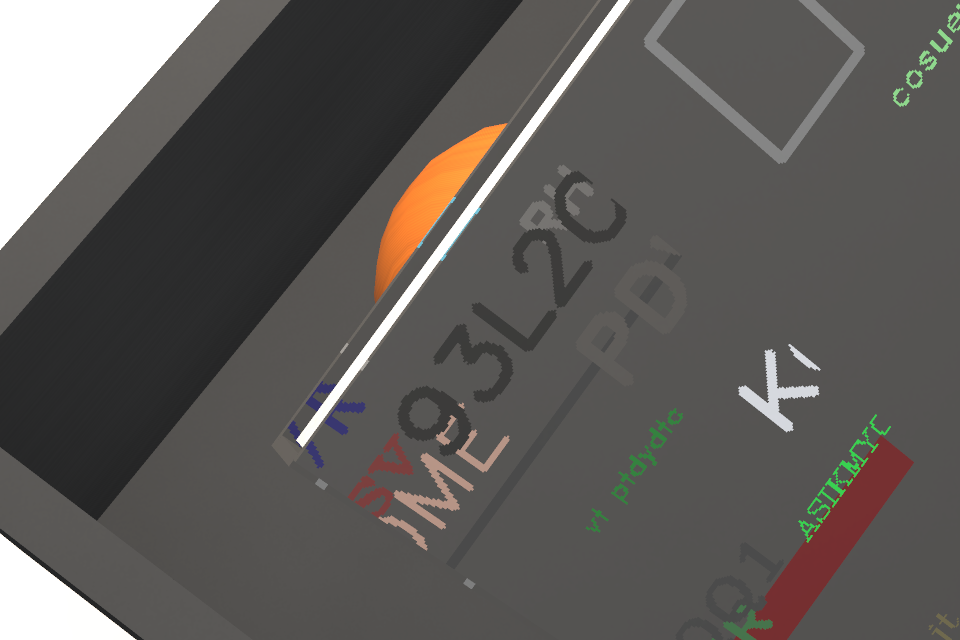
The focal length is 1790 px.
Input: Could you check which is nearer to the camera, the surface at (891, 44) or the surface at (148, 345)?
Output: the surface at (891, 44)
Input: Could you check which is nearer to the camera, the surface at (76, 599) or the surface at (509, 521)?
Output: the surface at (509, 521)
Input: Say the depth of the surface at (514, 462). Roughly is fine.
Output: around 237 millimetres
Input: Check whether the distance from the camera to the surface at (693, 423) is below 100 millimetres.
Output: no
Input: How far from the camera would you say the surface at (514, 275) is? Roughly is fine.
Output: around 231 millimetres
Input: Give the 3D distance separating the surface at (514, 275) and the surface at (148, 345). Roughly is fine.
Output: around 177 millimetres
